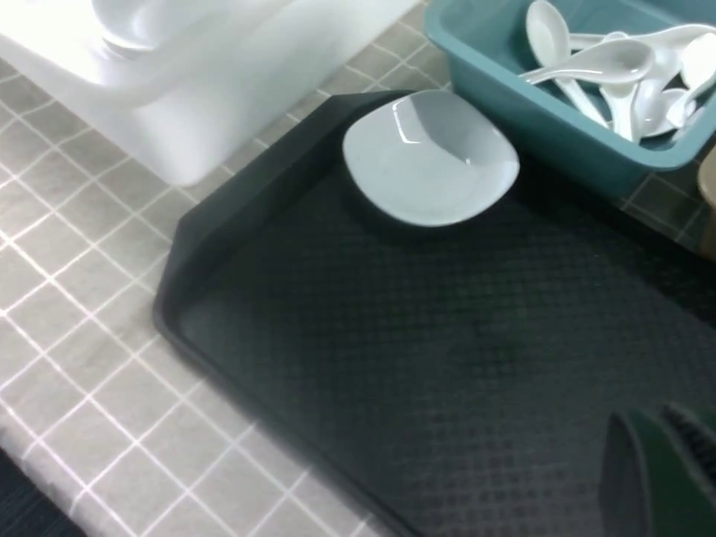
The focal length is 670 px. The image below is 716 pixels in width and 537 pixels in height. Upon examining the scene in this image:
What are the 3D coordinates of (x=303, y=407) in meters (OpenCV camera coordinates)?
(-0.036, 0.093, 0.454)

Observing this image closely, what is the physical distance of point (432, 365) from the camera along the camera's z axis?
0.466 metres

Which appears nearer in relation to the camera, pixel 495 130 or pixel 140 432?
pixel 140 432

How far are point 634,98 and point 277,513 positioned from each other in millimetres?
441

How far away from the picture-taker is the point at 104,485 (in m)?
0.433

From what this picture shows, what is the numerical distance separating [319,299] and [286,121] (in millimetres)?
173

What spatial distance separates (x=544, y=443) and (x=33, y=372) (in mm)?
345

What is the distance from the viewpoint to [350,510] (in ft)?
1.377

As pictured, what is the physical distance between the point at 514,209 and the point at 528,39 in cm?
18.1

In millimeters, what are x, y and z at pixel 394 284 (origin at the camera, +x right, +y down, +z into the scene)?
(27, 12, 501)

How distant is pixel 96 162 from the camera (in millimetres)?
569

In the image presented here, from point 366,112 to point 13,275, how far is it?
29.3 centimetres

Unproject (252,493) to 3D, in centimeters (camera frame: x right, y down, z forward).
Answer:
(-6.5, 14.0, 42.7)

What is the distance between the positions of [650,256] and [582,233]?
54mm

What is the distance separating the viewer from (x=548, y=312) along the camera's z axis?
19.10 inches

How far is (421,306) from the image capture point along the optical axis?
0.491 metres

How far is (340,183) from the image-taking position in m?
0.552

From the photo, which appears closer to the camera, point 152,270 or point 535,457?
point 535,457

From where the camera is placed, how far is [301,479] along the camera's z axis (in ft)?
1.413

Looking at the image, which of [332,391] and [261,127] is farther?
[261,127]

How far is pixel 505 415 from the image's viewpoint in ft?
1.463
